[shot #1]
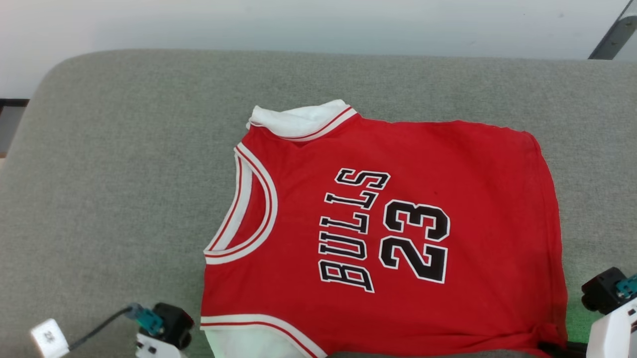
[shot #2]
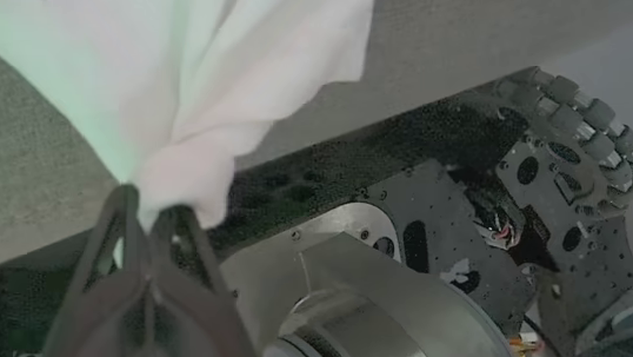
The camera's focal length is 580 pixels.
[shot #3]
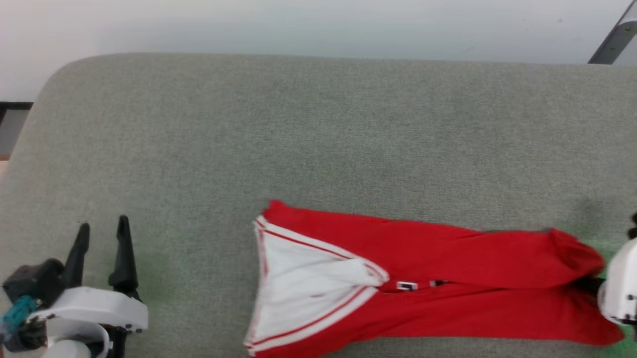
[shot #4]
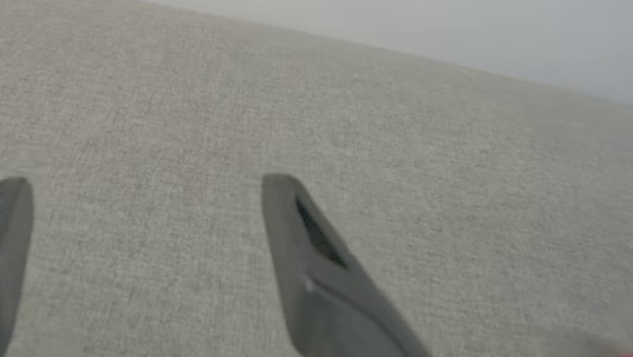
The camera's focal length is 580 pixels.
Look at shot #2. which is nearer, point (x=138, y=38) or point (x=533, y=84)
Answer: Closer: point (x=138, y=38)
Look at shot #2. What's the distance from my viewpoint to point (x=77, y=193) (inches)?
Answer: It's 5.8 inches away.
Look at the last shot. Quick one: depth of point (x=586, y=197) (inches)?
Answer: 11.6 inches from the camera.
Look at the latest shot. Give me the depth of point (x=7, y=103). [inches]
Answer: Approximately 10.3 inches.
